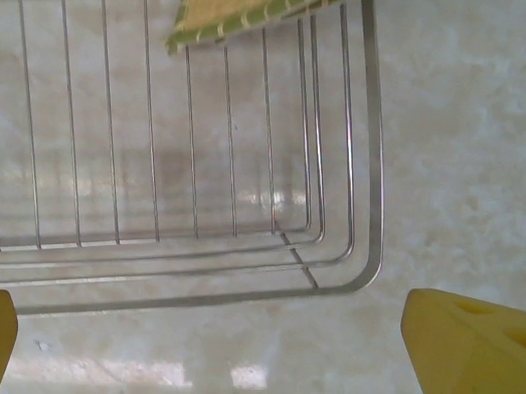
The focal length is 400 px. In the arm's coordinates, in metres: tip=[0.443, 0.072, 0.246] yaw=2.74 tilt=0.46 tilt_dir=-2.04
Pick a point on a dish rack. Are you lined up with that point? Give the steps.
Dish rack: pixel (90, 171)
Going straight down, the gripper lands at: (198, 205)
Gap right in the image ≈ -0.088 m
Gap up in the image ≈ 0.028 m
Image right, in the arm's axes = (cos(yaw), sin(yaw)) = (cos(2.74), sin(2.74)) = (-0.920, 0.391)
Image up, in the arm's axes = (-sin(yaw), cos(yaw)) = (-0.391, -0.920)
Move = gap right * image right + gap up * image up = -0.088 * (-0.920, 0.391) + 0.028 * (-0.391, -0.920) = (0.070, -0.060) m
New position = tip + move = (0.443, 0.072) + (0.070, -0.060) = (0.513, 0.012) m
Distance to move = sqrt(0.070^2 + (-0.060)^2) = 0.092 m
Lined up (within 0.02 m)? 0.092 >= 0.02, so no
